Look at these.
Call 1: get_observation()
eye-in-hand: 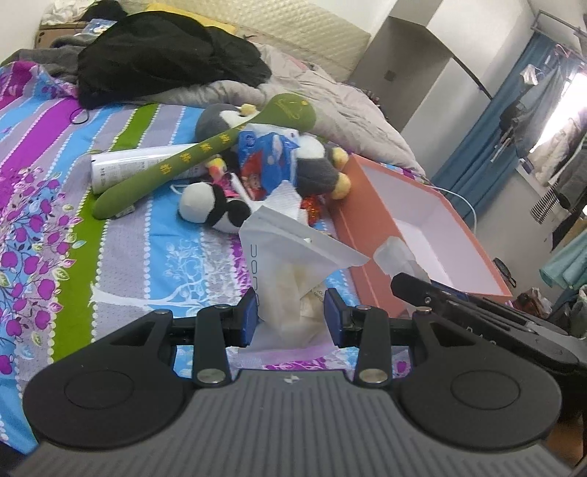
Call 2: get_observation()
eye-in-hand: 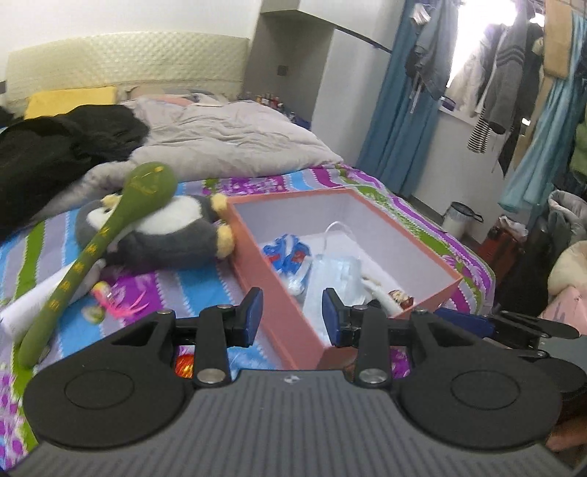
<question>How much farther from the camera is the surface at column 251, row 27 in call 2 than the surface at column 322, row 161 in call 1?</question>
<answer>1.216 m.</answer>
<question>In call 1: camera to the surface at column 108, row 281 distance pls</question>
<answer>About 0.249 m.</answer>
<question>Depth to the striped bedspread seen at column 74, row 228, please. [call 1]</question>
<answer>About 0.265 m.</answer>
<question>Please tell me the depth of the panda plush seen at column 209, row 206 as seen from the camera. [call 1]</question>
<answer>About 0.363 m.</answer>
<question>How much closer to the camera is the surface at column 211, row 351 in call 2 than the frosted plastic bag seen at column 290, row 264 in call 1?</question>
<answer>0.077 m.</answer>
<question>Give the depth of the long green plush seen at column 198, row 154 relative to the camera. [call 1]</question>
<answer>About 0.395 m.</answer>
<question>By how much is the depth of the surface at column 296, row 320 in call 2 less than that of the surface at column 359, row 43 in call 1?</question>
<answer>1.428 m.</answer>
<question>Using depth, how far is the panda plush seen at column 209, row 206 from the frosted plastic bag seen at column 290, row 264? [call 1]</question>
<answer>About 0.249 m.</answer>
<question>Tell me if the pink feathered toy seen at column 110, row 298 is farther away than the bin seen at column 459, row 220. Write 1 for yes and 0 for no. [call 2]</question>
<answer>0</answer>
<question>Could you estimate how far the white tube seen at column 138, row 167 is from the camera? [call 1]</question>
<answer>About 0.351 m.</answer>
